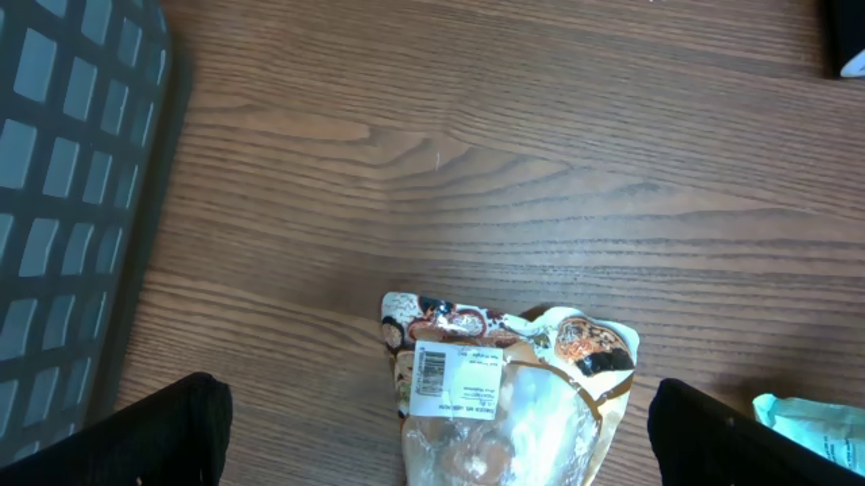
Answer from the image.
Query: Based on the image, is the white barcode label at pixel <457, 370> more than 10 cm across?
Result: Nope.
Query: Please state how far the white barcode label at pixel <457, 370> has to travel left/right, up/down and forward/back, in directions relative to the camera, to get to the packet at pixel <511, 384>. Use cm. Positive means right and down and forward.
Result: (3.0, 0.8, 0.2)
